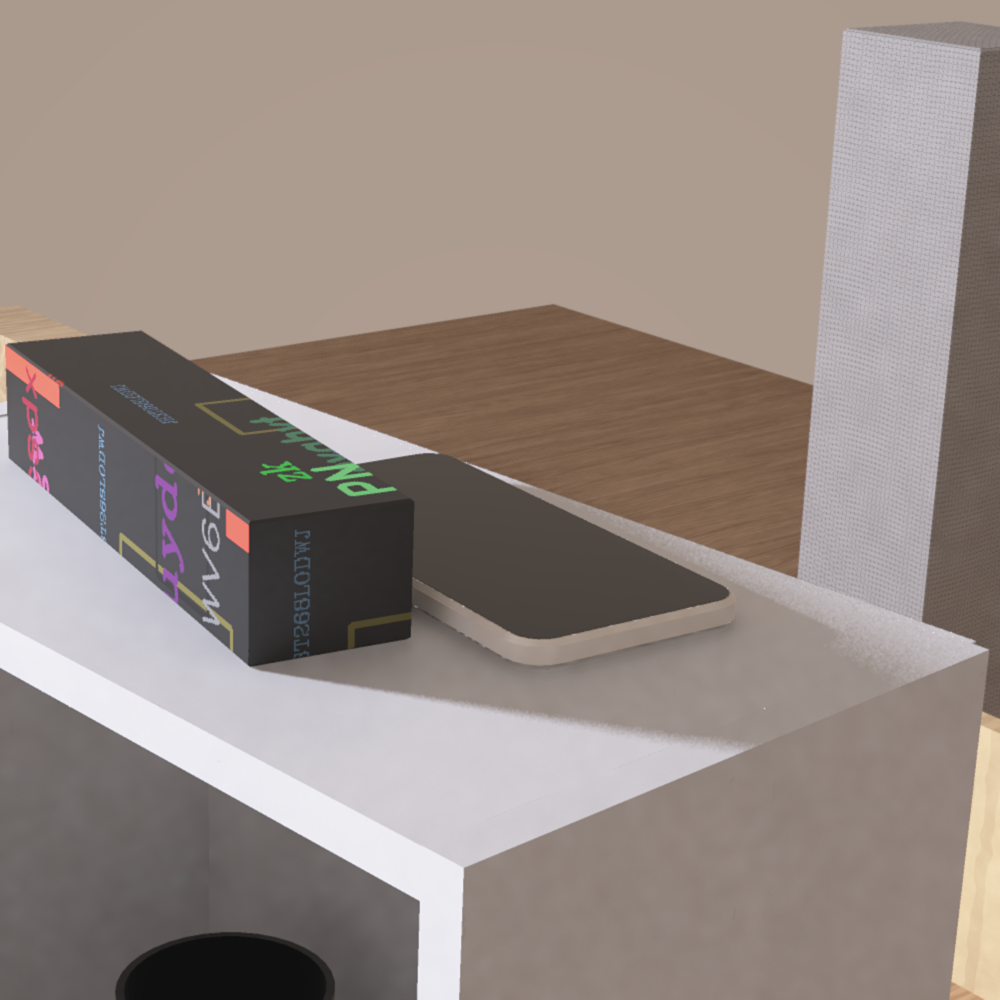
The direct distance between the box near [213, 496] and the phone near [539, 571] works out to 0.100 meters.
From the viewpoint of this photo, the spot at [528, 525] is 0.665 meters away.
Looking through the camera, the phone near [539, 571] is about 0.628 meters away.
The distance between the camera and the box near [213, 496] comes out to 0.582 meters.
